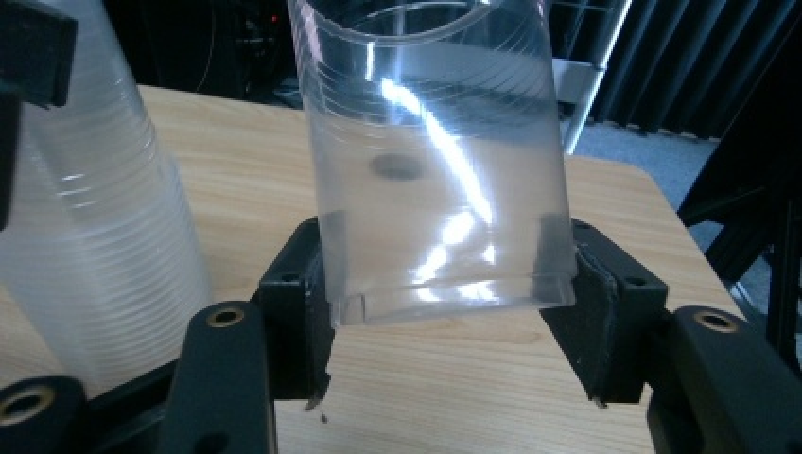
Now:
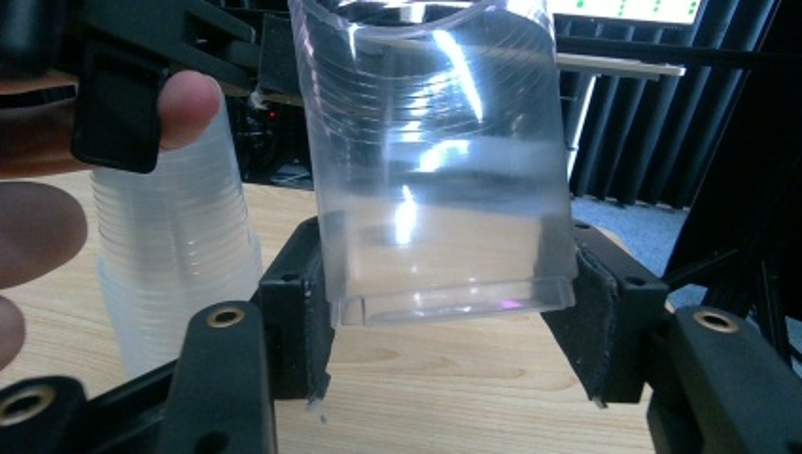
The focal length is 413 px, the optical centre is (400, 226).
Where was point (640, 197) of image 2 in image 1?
[664, 125]
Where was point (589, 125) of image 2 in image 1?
[621, 42]
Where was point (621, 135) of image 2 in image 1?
[654, 54]
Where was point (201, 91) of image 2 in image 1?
out of view
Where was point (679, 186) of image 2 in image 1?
[709, 115]
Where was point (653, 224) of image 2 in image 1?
[674, 154]
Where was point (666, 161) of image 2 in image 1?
[700, 86]
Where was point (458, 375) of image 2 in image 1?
[467, 338]
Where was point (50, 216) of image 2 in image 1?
out of view
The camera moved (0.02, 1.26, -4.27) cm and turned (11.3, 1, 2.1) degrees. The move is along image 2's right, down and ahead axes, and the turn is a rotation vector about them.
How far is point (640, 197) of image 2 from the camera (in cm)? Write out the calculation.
Same point in image 1: (664, 125)
Lens distortion: small
Corrected for the turn = (664, 125) rotated by (-11.3, -1, -2.1) degrees = (644, 200)
Parallax in x = 644 - 640 = 4 px, too small to triangulate
Estimated depth ≈ 216.6 cm
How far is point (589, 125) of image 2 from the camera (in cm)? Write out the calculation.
Same point in image 1: (621, 42)
Lens distortion: small
Corrected for the turn = (621, 42) rotated by (-11.3, -1, -2.1) degrees = (593, 127)
Parallax in x = 593 - 589 = 4 px, too small to triangulate
Estimated depth ≈ 203.1 cm
